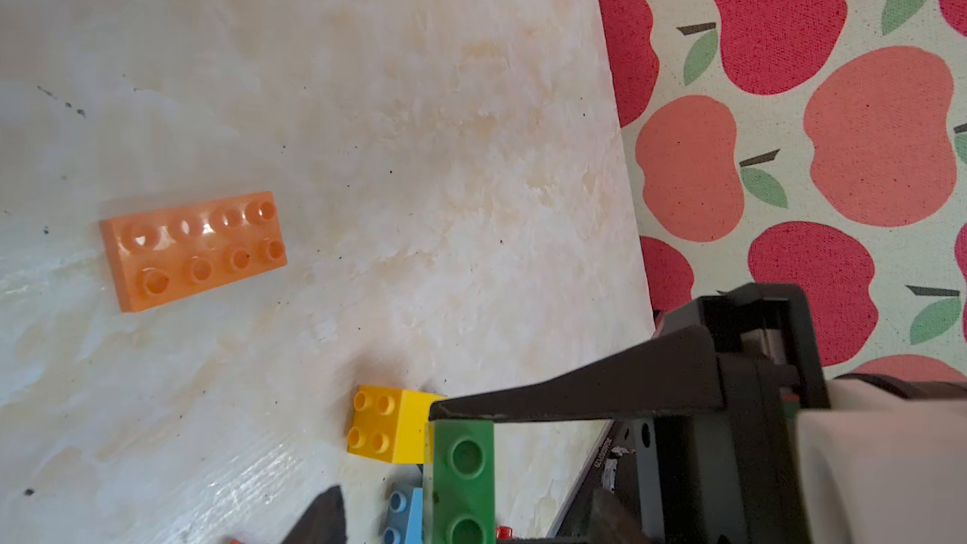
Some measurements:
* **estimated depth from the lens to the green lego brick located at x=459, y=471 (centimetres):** 12.3
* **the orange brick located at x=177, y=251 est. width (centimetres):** 3.1
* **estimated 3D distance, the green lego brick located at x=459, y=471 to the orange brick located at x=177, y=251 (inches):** 5.2
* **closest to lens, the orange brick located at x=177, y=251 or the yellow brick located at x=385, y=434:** orange brick
